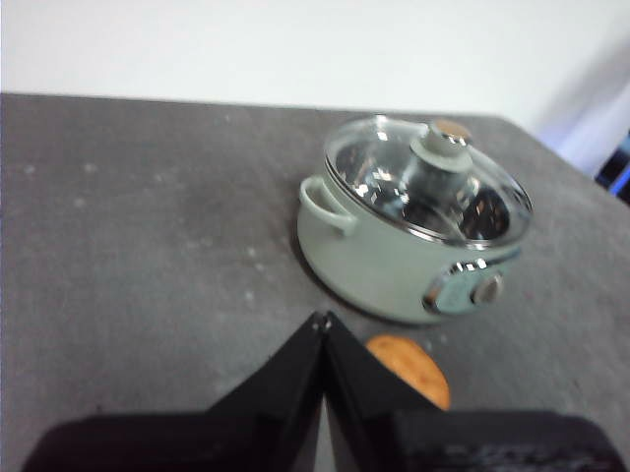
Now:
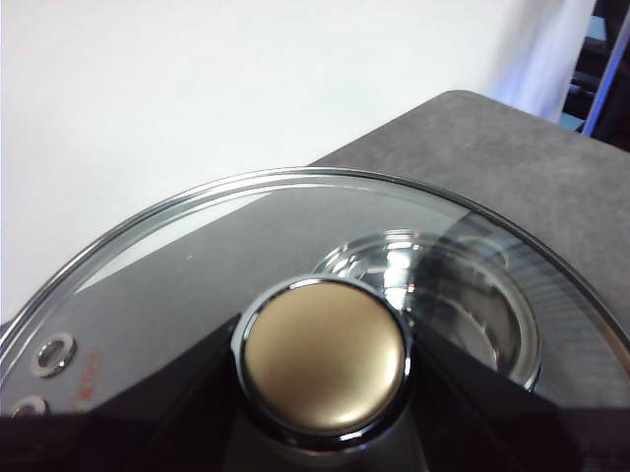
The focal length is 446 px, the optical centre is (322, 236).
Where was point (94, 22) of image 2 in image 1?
out of view
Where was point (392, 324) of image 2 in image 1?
moved
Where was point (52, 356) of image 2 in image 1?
out of view
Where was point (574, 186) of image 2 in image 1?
[578, 210]
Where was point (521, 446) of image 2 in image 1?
on the gripper
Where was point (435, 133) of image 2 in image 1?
[472, 133]
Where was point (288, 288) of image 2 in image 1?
moved
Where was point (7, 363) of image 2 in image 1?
out of view
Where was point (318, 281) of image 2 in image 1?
moved
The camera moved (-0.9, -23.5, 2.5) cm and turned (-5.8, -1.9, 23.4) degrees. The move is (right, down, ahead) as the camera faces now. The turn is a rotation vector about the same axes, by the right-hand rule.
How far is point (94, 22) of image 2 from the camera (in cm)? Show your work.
Match in image 1: out of view, so can't triangulate
Estimated depth ≈ 51.4 cm
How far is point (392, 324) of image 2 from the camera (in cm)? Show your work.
Match in image 1: it moved, so can't triangulate
Estimated depth ≈ 10.3 cm
